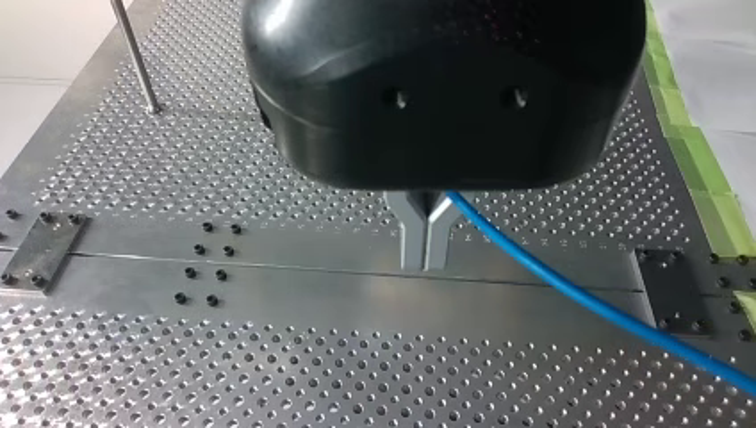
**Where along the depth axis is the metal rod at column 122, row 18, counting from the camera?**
The range from the camera to the metal rod at column 122, row 18 is 60.3 centimetres.

